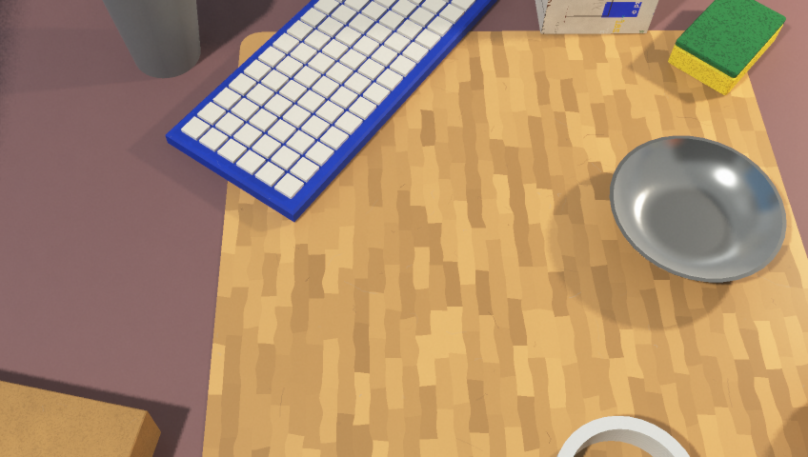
Does the point at (8, 425) or the sponge located at (726, 42) sit farther from the camera?
sponge located at (726, 42)
Not the pixel distance, the real one: how far is the point at (627, 206) from the sponge located at (726, 42), in cm? Number only.
18.9
Kindly provide the distance between the bowl located at (697, 208) and the point at (314, 442). Answer in cm. Number only.
34.3
I want to know how far the point at (8, 425) is from the point at (77, 126). Answer in cm. Number only.
27.1
How far off is the point at (238, 163) from the point at (741, 220), in cm? Number only.
39.1
Does the point at (77, 126) appear deeper in the image than the point at (314, 442)? Yes or no?
yes
The point at (238, 163) — depth, in cm? Number only.
66.4
